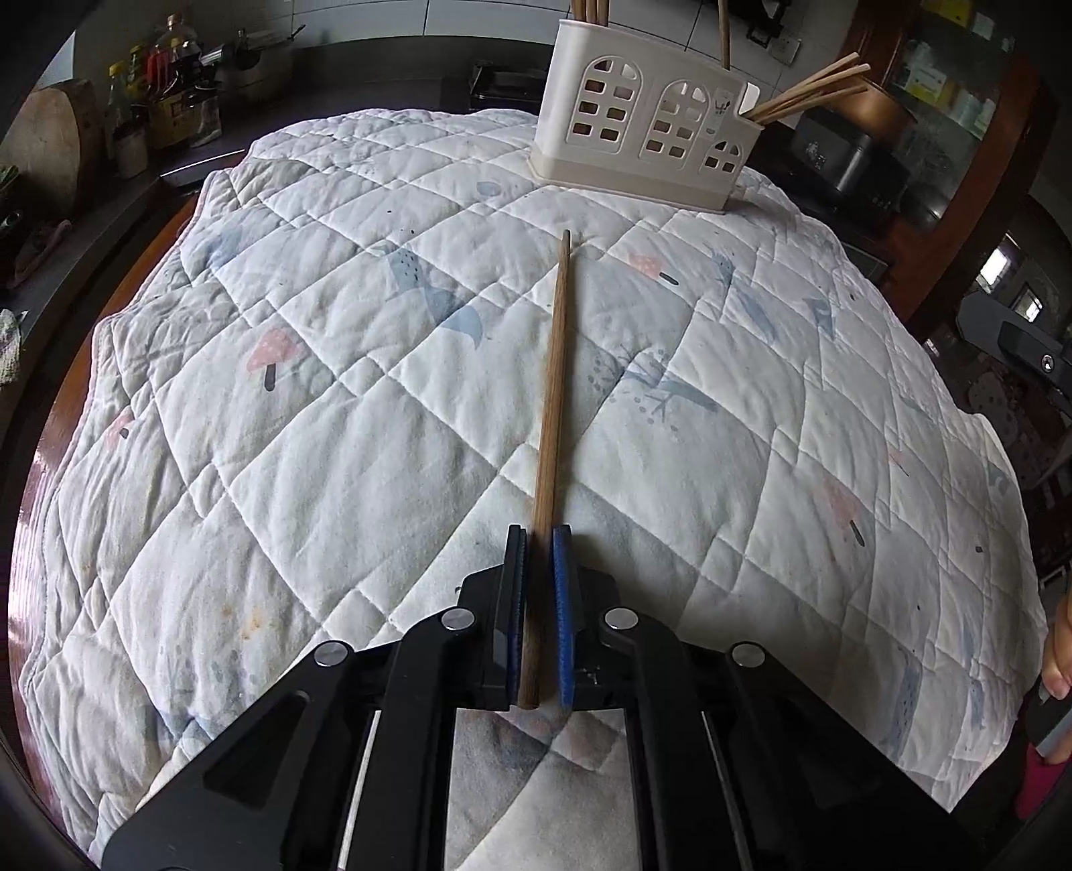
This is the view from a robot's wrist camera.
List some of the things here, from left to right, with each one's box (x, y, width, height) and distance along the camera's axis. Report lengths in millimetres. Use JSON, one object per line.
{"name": "white quilted cloth", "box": [20, 111, 1024, 758], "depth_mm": 138}
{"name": "black kitchen appliance", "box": [470, 62, 77, 53], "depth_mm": 537}
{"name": "white plastic utensil holder", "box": [530, 19, 232, 193], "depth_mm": 237}

